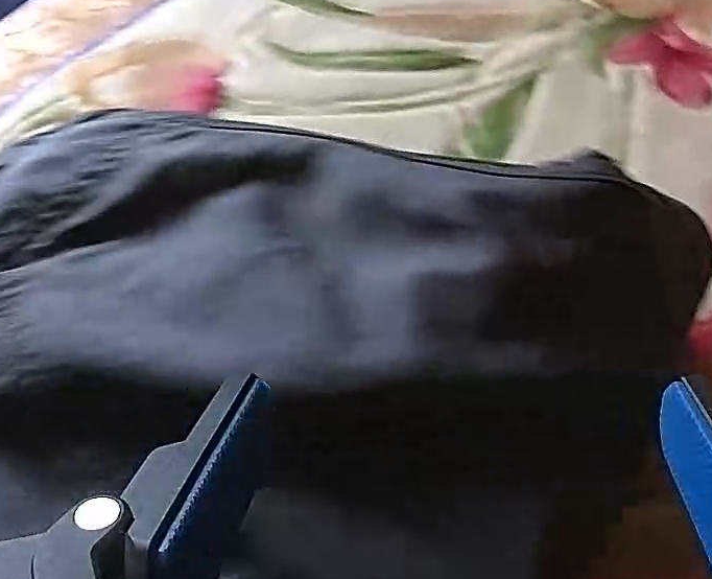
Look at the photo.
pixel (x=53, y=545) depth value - 0.073 m.
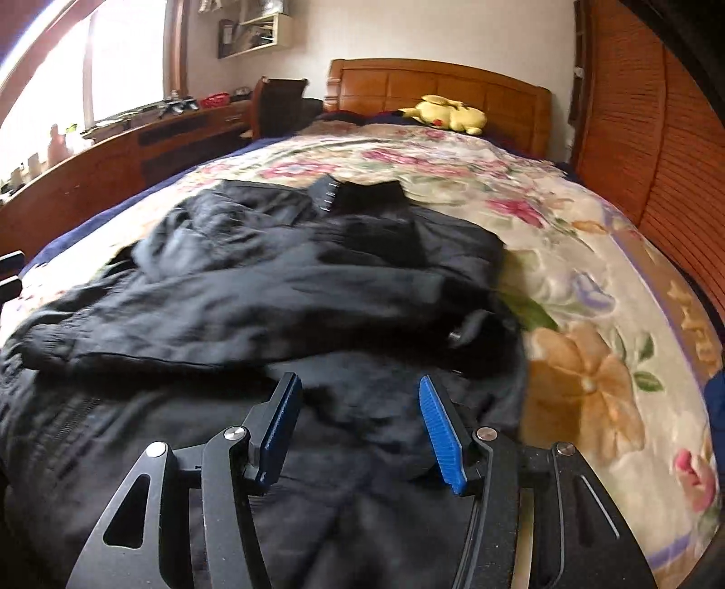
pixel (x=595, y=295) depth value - 0.284 m.
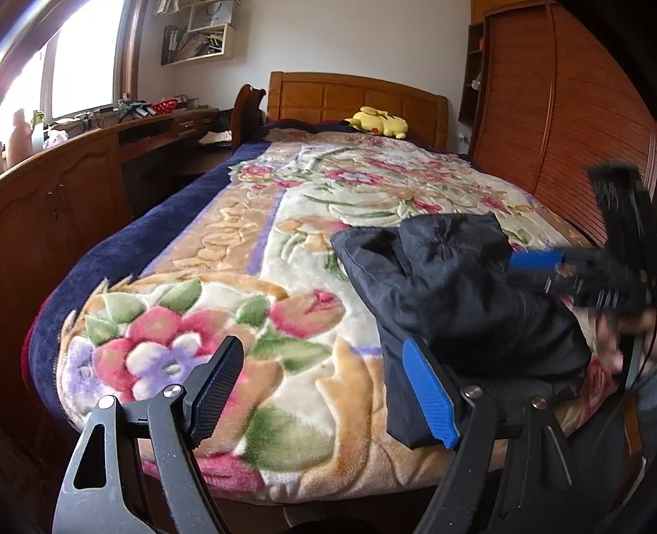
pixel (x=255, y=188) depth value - 0.585 m.
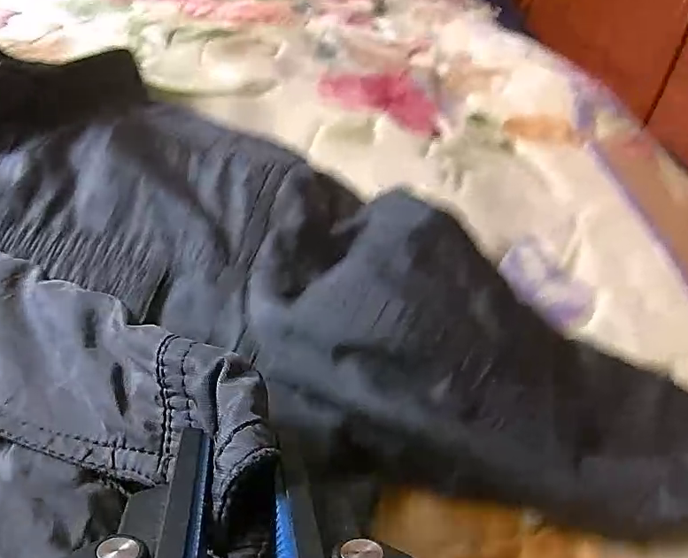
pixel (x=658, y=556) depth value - 0.204 m.
